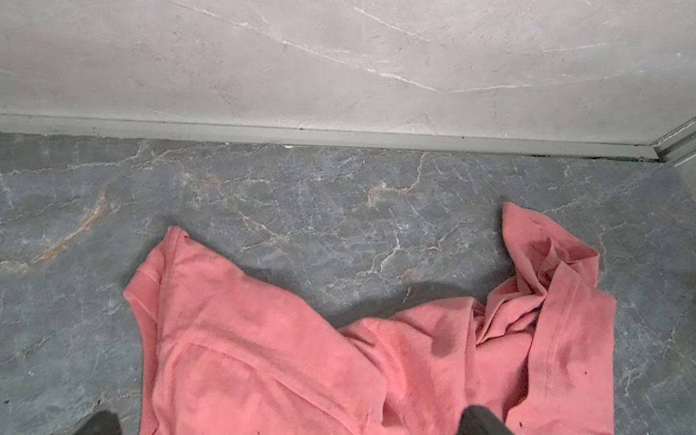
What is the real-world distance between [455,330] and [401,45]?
0.838 ft

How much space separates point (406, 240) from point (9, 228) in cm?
35.7

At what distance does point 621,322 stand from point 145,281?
1.619ft

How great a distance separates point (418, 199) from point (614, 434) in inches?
10.74

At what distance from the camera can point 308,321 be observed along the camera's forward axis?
36.5 cm

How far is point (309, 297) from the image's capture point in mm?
391

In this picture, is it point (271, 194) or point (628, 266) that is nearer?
point (271, 194)

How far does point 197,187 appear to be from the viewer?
0.390 metres

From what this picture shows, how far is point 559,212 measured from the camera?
553 millimetres

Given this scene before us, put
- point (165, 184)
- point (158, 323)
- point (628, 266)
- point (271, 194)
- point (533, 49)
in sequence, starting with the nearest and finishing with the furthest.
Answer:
point (158, 323), point (165, 184), point (271, 194), point (533, 49), point (628, 266)

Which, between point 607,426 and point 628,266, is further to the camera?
point 628,266

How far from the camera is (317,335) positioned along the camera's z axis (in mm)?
365

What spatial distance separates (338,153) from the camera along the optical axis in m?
0.467

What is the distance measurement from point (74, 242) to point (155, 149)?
4.24 inches

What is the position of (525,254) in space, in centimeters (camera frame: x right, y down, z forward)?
(18.6, 3.5, 49.7)

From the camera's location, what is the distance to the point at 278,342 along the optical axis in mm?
350

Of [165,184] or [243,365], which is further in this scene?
[165,184]

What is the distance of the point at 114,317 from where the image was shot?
0.321 metres

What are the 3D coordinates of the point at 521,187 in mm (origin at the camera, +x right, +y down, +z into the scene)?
(202, -36, 547)

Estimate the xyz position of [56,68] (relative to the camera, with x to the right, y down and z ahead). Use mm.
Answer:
(-256, -122, 341)

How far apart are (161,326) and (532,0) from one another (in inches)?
16.42

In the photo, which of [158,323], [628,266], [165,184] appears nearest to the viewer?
[158,323]

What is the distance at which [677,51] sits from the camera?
0.527 metres
